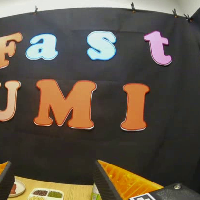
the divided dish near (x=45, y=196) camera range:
23.2 inches
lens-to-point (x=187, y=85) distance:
37.5 inches
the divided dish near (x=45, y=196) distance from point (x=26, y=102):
26.6 inches
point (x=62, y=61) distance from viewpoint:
38.7 inches
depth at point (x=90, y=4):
52.6 inches
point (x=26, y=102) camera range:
37.7 inches
